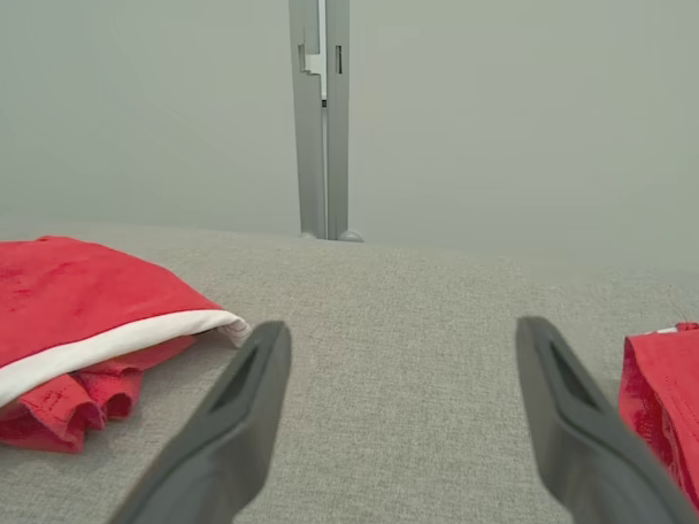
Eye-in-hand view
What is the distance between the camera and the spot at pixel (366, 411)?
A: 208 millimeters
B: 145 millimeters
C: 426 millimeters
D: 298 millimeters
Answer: D: 298 millimeters
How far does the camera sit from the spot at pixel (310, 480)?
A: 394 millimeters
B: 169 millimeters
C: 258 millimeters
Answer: C: 258 millimeters
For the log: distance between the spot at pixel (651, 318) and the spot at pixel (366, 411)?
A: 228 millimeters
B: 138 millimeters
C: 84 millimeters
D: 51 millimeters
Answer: A: 228 millimeters
